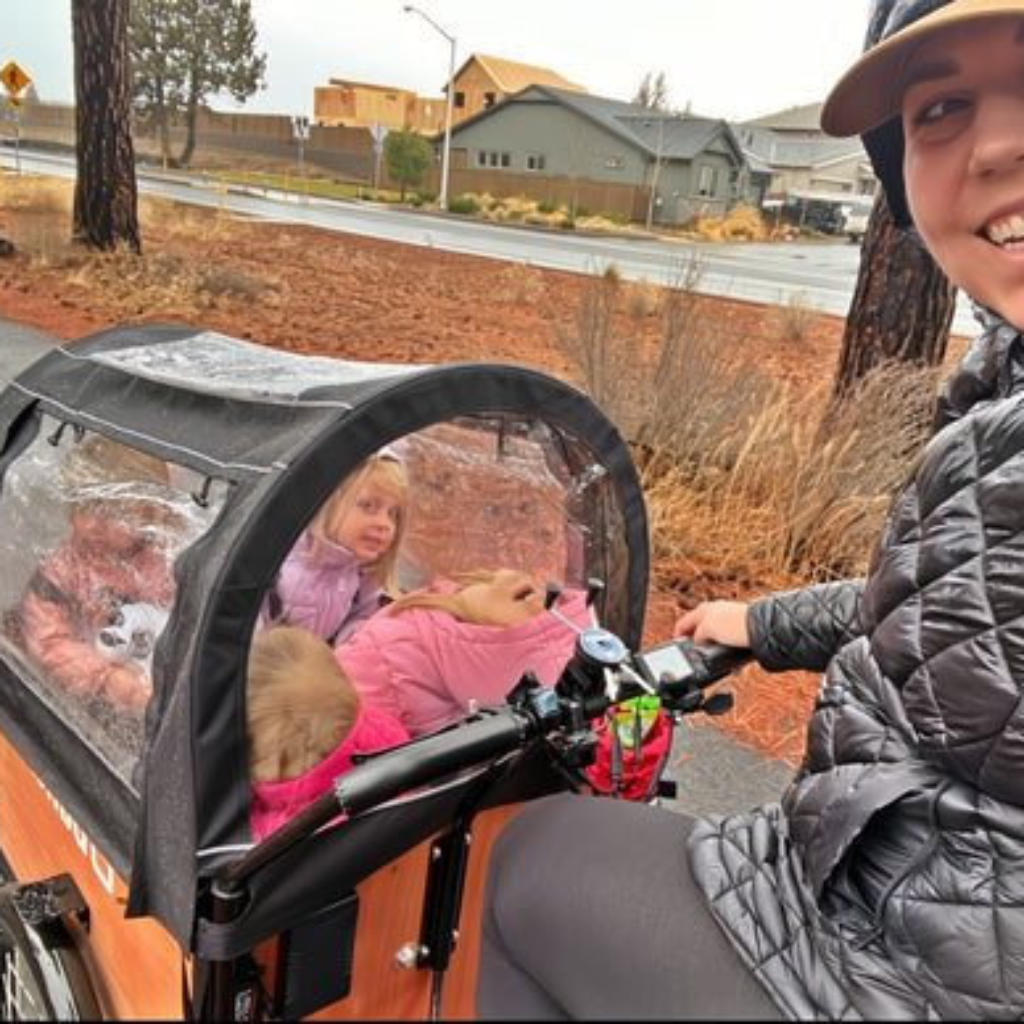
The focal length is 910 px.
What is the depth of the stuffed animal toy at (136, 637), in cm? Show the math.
Edge pixels: (141, 601), (119, 663)
Real size ≈ 12.3 cm
Size in pixels = √((141 - 119)² + (663 - 601)²) = 66 px
Depth = focal length × real size / size in pixels = 910 × 12.3 / 66 = 169.6 cm
